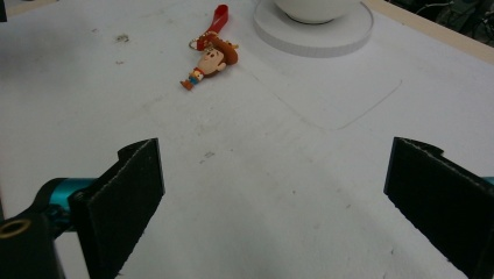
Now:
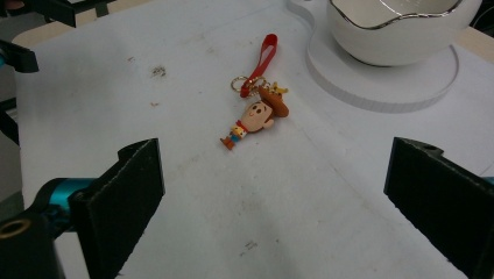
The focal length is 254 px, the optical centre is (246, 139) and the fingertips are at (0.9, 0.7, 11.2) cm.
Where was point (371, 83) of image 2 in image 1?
[306, 35]
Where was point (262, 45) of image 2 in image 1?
[215, 14]
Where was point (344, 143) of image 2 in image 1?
[286, 80]
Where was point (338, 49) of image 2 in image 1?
[280, 13]
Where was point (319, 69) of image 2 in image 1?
[264, 28]
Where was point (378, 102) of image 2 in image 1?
[311, 48]
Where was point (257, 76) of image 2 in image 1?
[210, 30]
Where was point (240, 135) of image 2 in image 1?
[197, 77]
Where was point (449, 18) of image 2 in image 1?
out of view
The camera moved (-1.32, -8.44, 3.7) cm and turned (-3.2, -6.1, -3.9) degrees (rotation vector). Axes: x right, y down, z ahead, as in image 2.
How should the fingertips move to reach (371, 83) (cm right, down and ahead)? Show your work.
In image 1: (306, 35)
Lens distortion: small
Without the rotation = (306, 35) rotated by (3.2, 6.1, 3.9) degrees = (345, 20)
Disparity in y = 20 - 83 = -63 px
Pixels from centre = 20 - 139 = -119 px
Depth = (focal length * move down - pixels from centre * move ahead) / disparity = (254 * (-8.44) - (-119) * 3.7) / (-63) = (-2143.76 - (-440.3)) / (-63) = -1703.46 / (-63) = 27.0 cm
Right of the camera = (x - centre x) * depth / focal length = (371 - 246) * 27.0 / 254 = 13.3 cm
Down from the camera = (y - centre y) * depth / focal length = (83 - 139) * 27.0 / 254 = -6.0 cm
Offset = (right, down, depth) - fingertips = (13.3, -6.0, 27.0) - (0.9, 0.7, 11.2) = (12.4, -6.7, 15.8) cm
Would the fingertips close on that exact spot? no
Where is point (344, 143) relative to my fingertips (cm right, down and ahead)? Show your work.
In image 1: (286, 80)
Lens distortion: small
Without the rotation = (286, 80) rotated by (3.2, 6.1, 3.9) degrees = (320, 67)
Disparity in y = 67 - 143 = -76 px
Pixels from centre = 67 - 139 = -72 px
Depth = (focal length * move down - pixels from centre * move ahead) / disparity = (254 * (-8.44) - (-72) * 3.7) / (-76) = (-2143.76 - (-266.4)) / (-76) = -1877.36 / (-76) = 24.7 cm
Right of the camera = (x - centre x) * depth / focal length = (344 - 246) * 24.7 / 254 = 9.5 cm
Down from the camera = (y - centre y) * depth / focal length = (143 - 139) * 24.7 / 254 = 0.4 cm
Offset = (right, down, depth) - fingertips = (9.5, 0.4, 24.7) - (0.9, 0.7, 11.2) = (8.6, -0.3, 13.5) cm
Would the fingertips close on that exact spot? no
